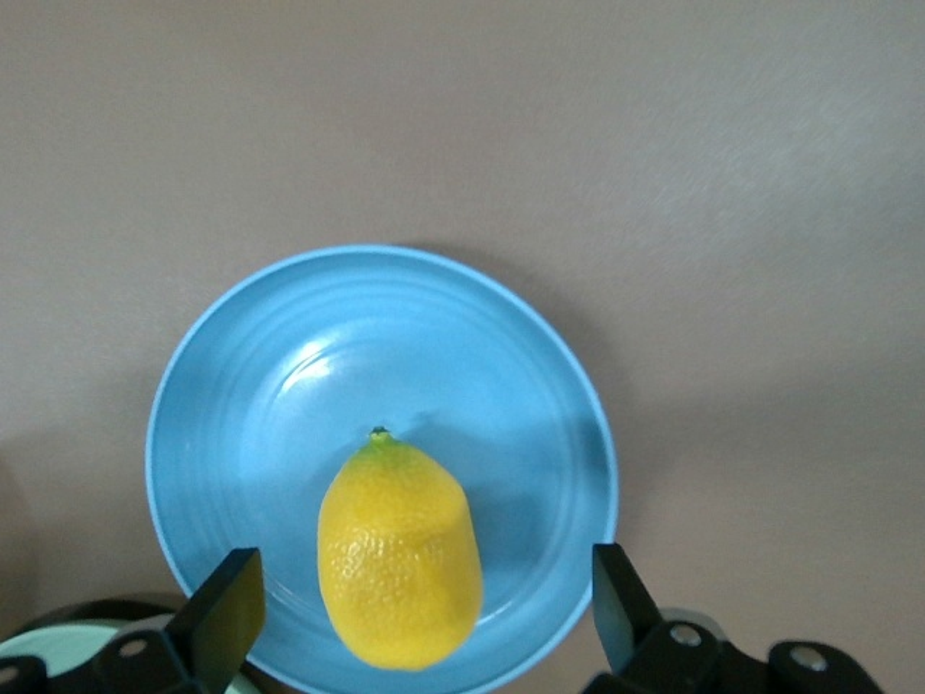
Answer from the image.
Operator: From the wrist camera's point of view, how high or low is the lemon at [399, 570] relative to the gripper's aim? Use a full sentence.
Robot: Looking through the wrist camera, the vertical separation between the gripper's forward line and the lemon at [399, 570] is 0.8 in down.
Operator: How far to the left or right of where the gripper is pointing is the lemon at [399, 570]? Use a full sentence.
Robot: The left/right gap between the gripper fingers and the lemon at [399, 570] measures 0.5 in to the left.
Operator: Determine the axial distance between the fingertips and the lemon at [399, 570]. Use a full sentence.
Robot: Along the gripper's pointing direction, the lemon at [399, 570] lies ahead of the fingertips by 1.1 in.
